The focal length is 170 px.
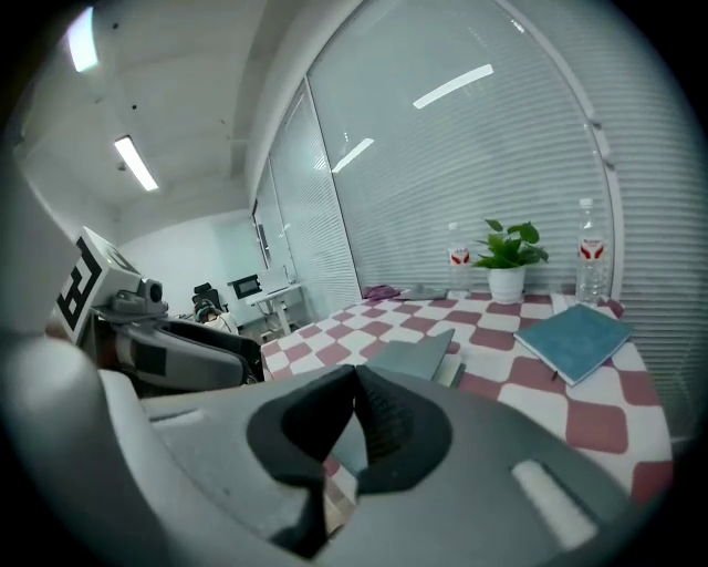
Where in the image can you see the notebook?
[416, 358]

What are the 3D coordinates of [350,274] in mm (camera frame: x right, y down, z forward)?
(-33, -62, 1046)

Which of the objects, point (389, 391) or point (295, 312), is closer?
point (389, 391)

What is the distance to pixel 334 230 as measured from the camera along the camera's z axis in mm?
1031

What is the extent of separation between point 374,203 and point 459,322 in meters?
0.632

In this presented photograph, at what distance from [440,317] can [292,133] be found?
1.711m

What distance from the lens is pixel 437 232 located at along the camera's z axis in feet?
1.837

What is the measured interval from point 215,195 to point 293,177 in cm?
298.8

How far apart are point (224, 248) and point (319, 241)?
2.962 m

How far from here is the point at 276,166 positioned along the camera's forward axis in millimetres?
1527

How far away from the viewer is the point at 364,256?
2.981 feet

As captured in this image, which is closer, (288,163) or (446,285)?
(446,285)

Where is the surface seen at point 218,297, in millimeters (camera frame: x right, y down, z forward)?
(-2623, 256, 2683)

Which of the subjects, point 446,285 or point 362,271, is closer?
point 446,285

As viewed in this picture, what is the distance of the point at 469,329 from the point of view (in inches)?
12.12

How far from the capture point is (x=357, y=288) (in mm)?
1027

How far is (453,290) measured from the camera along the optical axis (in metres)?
0.504

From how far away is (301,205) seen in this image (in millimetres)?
1302
